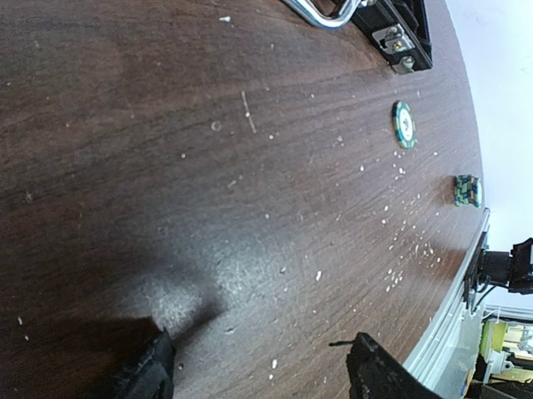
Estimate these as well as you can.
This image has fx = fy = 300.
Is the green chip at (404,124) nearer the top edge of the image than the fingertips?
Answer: Yes.
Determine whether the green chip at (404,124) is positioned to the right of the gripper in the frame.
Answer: Yes
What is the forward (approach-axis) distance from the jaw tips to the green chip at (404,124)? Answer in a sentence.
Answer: The approach-axis offset between the TCP and the green chip at (404,124) is 16.1 centimeters.
